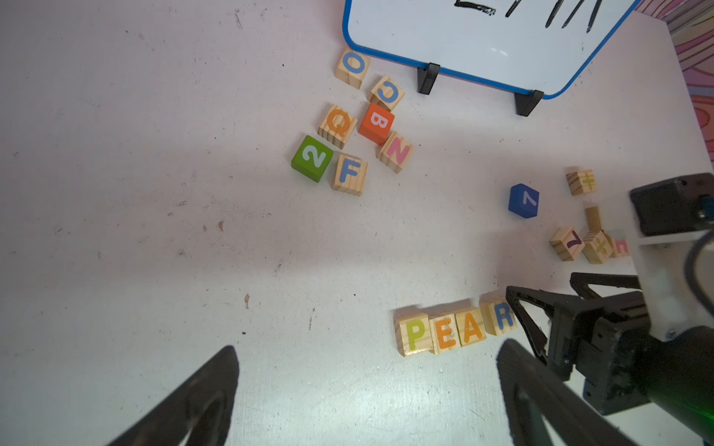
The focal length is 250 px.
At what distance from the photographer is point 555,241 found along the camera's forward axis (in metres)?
0.310

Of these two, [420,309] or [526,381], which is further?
[420,309]

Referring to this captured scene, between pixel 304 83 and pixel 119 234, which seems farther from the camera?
pixel 304 83

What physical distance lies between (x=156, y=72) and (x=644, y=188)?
388 mm

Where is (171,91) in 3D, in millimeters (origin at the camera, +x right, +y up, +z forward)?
(-168, 107, 225)

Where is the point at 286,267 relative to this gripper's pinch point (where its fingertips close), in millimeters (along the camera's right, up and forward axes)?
(-64, 10, 128)

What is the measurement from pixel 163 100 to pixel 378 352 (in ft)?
0.943

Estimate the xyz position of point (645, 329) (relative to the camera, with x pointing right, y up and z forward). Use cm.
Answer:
(18.4, -6.6, 16.0)

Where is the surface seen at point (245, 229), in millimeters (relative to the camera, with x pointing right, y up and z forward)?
(-99, -9, 220)

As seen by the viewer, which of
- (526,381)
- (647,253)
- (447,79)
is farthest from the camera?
(447,79)

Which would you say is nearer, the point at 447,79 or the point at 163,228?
the point at 163,228

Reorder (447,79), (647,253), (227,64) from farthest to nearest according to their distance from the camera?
1. (447,79)
2. (227,64)
3. (647,253)

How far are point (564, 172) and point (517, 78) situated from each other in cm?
14.0

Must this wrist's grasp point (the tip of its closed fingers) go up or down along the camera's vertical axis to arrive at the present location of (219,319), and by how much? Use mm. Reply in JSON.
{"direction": "down", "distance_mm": 26}

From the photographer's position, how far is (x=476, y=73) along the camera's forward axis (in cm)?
29.9

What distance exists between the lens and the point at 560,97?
1.230 ft

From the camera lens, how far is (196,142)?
222 millimetres

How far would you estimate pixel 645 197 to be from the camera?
0.535 ft

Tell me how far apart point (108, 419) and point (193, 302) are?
84 mm

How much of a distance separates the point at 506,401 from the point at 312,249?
0.578 feet

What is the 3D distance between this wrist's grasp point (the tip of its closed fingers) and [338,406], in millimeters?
156

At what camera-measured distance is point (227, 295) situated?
20.7cm

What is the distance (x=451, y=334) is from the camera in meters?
0.240

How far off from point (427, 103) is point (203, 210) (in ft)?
0.867

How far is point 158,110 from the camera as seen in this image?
21.9 cm

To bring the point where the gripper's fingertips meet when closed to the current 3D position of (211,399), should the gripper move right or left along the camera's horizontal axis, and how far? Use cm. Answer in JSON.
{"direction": "left", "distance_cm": 4.7}

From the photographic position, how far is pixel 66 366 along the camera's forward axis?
0.172 meters
